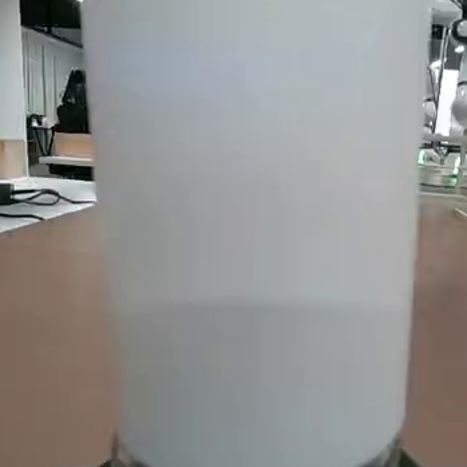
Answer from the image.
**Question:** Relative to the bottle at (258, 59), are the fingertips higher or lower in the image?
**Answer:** lower

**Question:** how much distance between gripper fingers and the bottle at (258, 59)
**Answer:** about 0.114 meters

